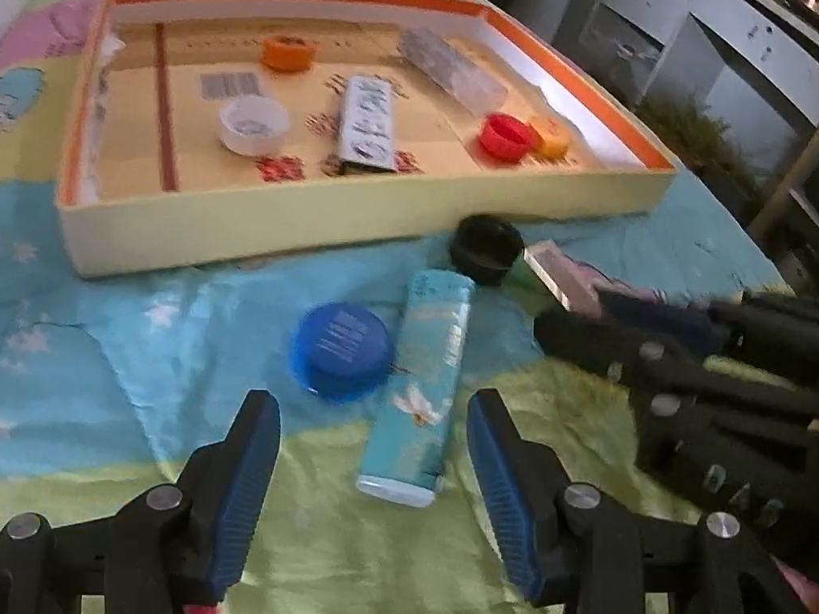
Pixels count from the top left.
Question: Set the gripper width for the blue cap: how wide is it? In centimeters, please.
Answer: To grasp the blue cap, the gripper must open about 3.1 cm.

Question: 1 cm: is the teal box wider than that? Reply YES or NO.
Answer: YES

